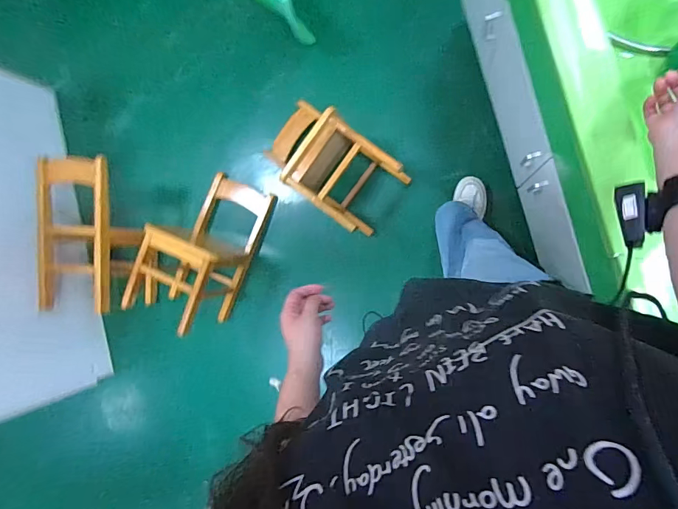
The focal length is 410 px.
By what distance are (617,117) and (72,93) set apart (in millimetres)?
2021

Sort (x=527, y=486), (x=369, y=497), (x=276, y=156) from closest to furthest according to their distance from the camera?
(x=527, y=486), (x=369, y=497), (x=276, y=156)

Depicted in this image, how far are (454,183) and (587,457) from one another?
1388 mm

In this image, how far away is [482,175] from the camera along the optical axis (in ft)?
4.606

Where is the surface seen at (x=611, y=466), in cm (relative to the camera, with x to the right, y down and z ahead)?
(10.6, 8.2, 15.0)

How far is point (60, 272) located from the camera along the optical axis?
5.411 ft

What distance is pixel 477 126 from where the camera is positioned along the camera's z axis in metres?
1.388

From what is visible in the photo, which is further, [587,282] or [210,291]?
[210,291]

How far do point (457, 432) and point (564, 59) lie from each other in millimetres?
592

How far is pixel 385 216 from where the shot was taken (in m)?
1.587

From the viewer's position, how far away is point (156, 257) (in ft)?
5.615

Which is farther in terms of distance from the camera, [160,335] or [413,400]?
[160,335]

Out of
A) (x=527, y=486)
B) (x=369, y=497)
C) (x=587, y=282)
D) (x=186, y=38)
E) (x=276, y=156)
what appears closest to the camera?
(x=527, y=486)

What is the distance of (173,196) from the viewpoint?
1.917 metres

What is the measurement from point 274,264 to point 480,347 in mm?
1493

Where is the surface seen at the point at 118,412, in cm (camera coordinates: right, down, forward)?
(-90.7, 65.7, 182.4)

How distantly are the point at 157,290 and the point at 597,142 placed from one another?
1647 millimetres

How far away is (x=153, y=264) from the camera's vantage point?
173.0 centimetres

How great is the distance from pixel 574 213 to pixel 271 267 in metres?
1.183

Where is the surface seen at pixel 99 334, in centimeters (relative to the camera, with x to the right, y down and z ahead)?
(-97.3, 32.7, 180.8)

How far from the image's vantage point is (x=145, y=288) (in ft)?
5.647

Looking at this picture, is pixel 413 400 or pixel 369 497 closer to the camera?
pixel 369 497

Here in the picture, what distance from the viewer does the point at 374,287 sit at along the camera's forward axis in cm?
164.9
